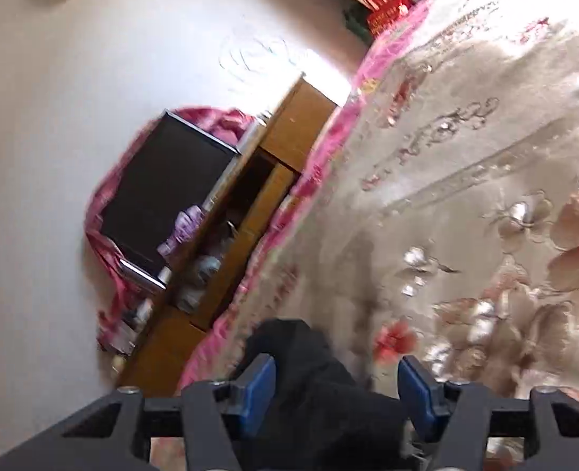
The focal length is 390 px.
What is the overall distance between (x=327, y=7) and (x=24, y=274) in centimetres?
213.2

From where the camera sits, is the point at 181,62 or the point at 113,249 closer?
the point at 113,249

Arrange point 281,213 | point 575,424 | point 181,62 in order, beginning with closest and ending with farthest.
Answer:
point 575,424 < point 281,213 < point 181,62

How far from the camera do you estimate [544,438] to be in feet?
0.181

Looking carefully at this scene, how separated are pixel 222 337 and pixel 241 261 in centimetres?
56.2

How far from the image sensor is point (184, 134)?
1653 millimetres

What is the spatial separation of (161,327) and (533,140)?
1.196 m

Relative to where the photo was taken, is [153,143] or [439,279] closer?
[439,279]

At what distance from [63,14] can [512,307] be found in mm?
2321

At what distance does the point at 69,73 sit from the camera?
5.255ft

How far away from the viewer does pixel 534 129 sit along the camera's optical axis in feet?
0.794

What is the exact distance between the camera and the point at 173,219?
1.538 m

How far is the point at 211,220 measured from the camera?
1378mm

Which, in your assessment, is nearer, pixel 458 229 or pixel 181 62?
pixel 458 229

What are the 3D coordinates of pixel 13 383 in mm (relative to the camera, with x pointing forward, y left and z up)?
(1333, 1231, -601)

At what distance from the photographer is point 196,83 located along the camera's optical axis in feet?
5.924

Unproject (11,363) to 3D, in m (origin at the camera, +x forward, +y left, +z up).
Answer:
(1.346, 1.230, -0.510)

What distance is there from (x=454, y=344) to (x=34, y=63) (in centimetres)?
214.1

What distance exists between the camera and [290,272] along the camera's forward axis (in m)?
0.546

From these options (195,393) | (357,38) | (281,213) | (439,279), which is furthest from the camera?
(357,38)

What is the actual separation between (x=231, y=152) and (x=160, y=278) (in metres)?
0.609

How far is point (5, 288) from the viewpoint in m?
1.387

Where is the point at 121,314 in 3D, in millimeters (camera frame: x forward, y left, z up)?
(1405, 653, -289)
